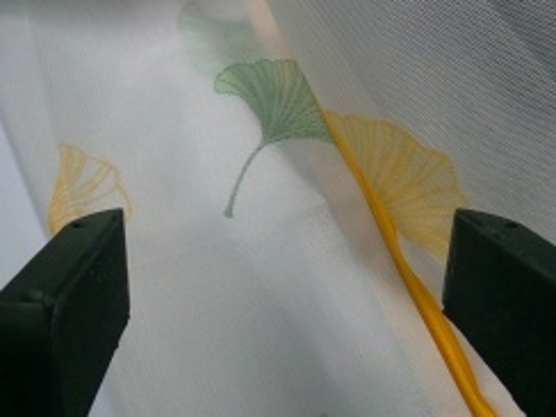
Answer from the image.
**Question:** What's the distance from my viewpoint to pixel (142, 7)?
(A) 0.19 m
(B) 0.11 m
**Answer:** A

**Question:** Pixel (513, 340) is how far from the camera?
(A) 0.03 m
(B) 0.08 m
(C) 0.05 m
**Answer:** B

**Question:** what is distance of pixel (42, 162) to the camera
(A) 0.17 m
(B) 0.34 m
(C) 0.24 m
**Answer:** A

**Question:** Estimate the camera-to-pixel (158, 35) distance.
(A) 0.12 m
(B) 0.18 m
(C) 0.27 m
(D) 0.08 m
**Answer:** B

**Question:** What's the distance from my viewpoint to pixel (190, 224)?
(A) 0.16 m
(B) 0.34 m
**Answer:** A

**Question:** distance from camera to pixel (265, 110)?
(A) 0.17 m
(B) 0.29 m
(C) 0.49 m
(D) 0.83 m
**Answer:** A

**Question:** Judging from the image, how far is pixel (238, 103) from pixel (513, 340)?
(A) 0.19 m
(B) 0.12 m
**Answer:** B

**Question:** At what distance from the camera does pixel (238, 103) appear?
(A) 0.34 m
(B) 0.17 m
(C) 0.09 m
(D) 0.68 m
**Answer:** B

